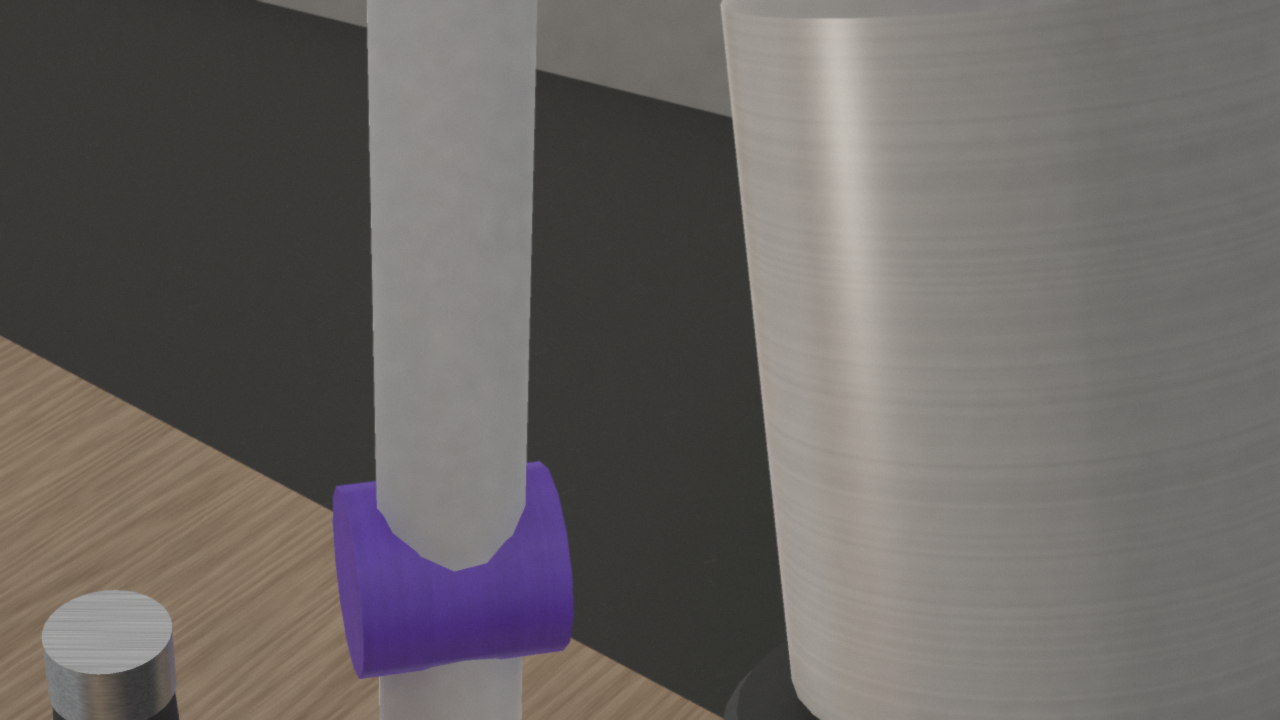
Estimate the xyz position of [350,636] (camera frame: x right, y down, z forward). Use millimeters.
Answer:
(-84, 80, 725)

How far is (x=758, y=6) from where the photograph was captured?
0.23 meters

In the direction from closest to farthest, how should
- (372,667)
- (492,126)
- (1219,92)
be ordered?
(1219,92) < (492,126) < (372,667)

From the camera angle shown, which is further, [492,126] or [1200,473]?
[492,126]

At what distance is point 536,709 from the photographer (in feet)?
2.98

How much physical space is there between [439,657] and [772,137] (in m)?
0.49

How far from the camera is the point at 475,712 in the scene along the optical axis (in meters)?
0.73

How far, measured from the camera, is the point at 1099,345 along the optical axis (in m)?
0.22

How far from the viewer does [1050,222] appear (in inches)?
8.71

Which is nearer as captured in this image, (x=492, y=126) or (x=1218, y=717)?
(x=1218, y=717)

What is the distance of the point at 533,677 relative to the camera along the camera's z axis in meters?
0.92

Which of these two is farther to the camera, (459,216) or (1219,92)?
(459,216)

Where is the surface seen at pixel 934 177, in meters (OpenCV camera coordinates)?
(0.026, -0.016, 0.223)

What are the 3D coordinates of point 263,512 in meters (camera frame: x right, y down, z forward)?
(-0.150, 0.061, 0.996)

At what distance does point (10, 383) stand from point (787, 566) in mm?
856

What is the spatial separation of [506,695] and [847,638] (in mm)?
501

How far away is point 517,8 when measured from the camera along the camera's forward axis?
606mm

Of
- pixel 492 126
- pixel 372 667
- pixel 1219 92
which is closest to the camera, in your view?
pixel 1219 92

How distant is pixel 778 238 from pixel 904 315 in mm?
17

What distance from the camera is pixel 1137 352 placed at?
22.4 centimetres

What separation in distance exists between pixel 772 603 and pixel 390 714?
163.8cm

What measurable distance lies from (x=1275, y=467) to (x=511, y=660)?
51.2 centimetres

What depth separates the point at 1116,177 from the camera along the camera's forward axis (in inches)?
8.67
